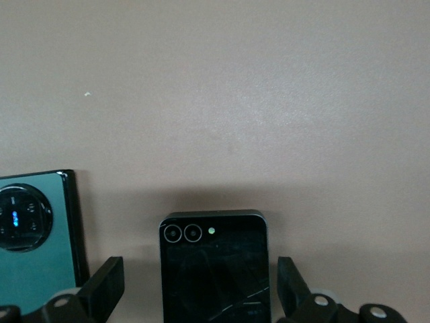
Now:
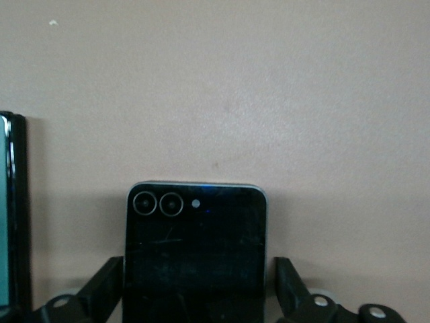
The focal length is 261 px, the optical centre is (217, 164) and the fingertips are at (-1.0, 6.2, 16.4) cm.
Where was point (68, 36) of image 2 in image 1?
[100, 103]
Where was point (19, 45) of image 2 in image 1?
[64, 114]
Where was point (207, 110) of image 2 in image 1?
[214, 152]
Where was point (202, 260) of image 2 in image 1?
[220, 272]
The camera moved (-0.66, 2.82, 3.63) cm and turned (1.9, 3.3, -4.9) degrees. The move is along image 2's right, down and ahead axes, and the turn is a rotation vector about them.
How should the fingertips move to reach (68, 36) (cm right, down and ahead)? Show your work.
Match in image 1: (100, 103)
Lens distortion: small
With the camera's turn undone = (100, 103) rotated by (-1.9, -3.3, 4.9) degrees = (88, 100)
Shift in y = 100 - 36 = 64 px
Pixels from centre = 100 - 164 = -64 px
Depth = (focal length * move down - pixels from centre * move ahead) / shift = (261 * 2.82 - (-64) * 3.63) / 64 = (736.02 - (-232.32)) / 64 = 968.34 / 64 = 15.1 cm
Right of the camera = (x - centre x) * depth / focal length = (68 - 217) * 15.1 / 261 = -8.6 cm
Down from the camera = (y - centre y) * depth / focal length = (36 - 164) * 15.1 / 261 = -7.4 cm
From the fingertips = (right, down, depth) - fingertips = (-8.6, -7.4, 15.1) - (-1.0, 6.2, 16.4) = (-7.6, -13.6, -1.3) cm
Between the fingers? no
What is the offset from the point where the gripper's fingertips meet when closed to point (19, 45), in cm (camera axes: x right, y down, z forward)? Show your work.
Match in image 1: (64, 114)
Lens distortion: small
With the camera's turn undone = (64, 114) rotated by (-1.9, -3.3, 4.9) degrees = (49, 107)
Shift in y = 107 - 45 = 62 px
Pixels from centre = 107 - 164 = -57 px
Depth = (focal length * move down - pixels from centre * move ahead) / shift = (261 * 2.82 - (-57) * 3.63) / 62 = (736.02 - (-206.91)) / 62 = 942.93 / 62 = 15.2 cm
Right of the camera = (x - centre x) * depth / focal length = (19 - 217) * 15.2 / 261 = -11.5 cm
Down from the camera = (y - centre y) * depth / focal length = (45 - 164) * 15.2 / 261 = -6.9 cm
From the fingertips = (right, down, depth) - fingertips = (-11.5, -6.9, 15.2) - (-1.0, 6.2, 16.4) = (-10.5, -13.1, -1.2) cm
Between the fingers? no
